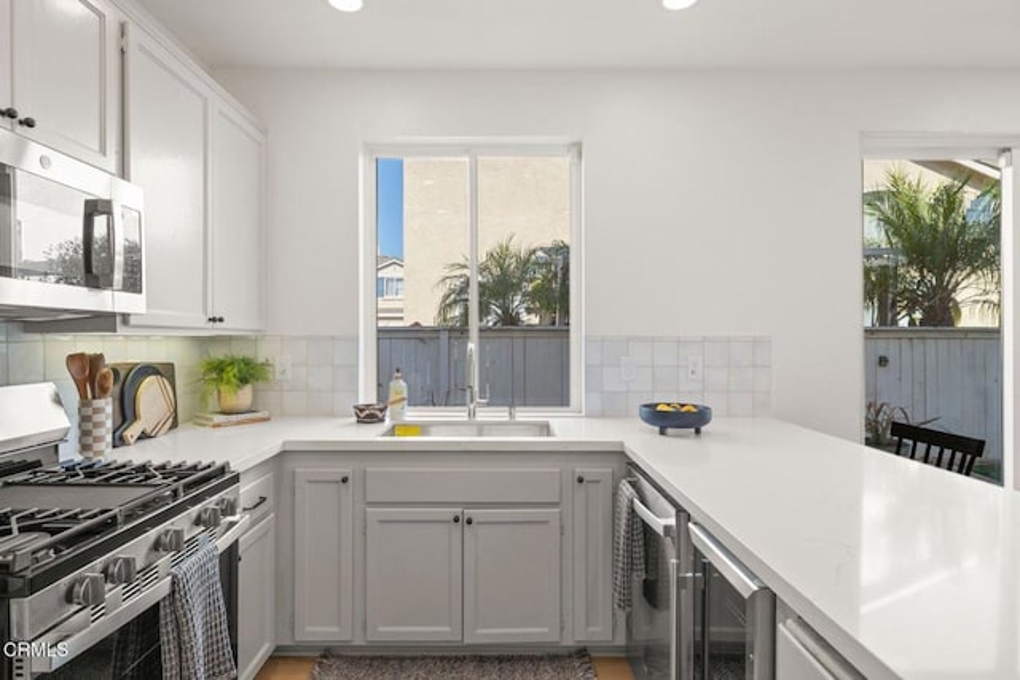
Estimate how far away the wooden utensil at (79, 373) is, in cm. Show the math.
Opposite edges: (78, 352), (81, 400)
Real size ≈ 14.6 cm
Apparent size = √((81 - 78)² + (400 - 352)²) = 48 px
Focal length ≈ 640 px
Distance = focal length × real size / apparent size = 640 × 14.6 / 48 = 194.7 cm
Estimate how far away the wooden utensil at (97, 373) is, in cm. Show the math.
Opposite edges: (99, 353), (99, 398)
Real size ≈ 13.8 cm
Apparent size = 398 - 353 = 45 px
Distance = focal length × real size / apparent size = 640 × 13.8 / 45 = 196.3 cm
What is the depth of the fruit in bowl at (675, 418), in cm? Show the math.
Opposite edges: (639, 418), (712, 418)
Real size ≈ 26.9 cm
Apparent size = 712 - 639 = 73 px
Distance = focal length × real size / apparent size = 640 × 26.9 / 73 = 235.8 cm
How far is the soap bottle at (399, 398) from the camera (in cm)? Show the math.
Opposite edges: (398, 367), (398, 422)
Real size ≈ 24.5 cm
Apparent size = 422 - 367 = 55 px
Distance = focal length × real size / apparent size = 640 × 24.5 / 55 = 285.1 cm
